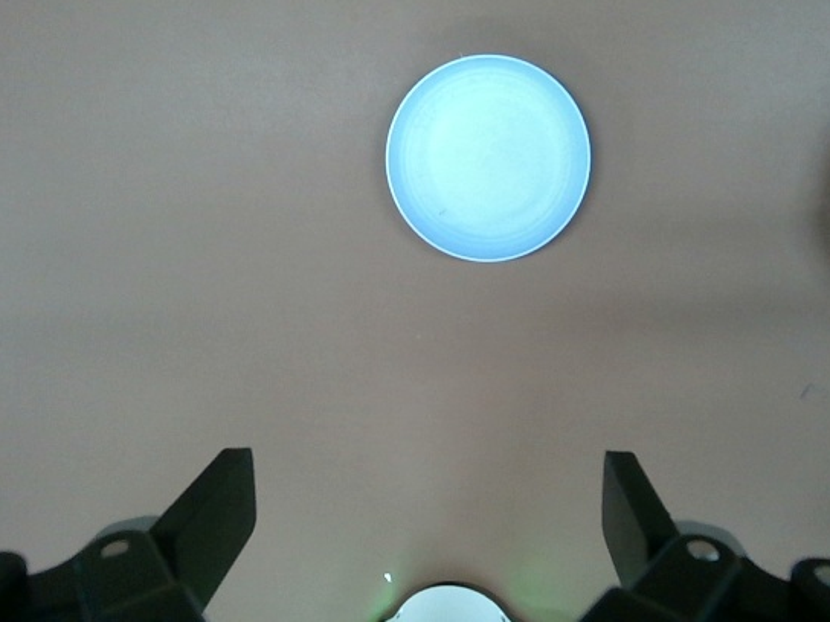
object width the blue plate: 198 mm
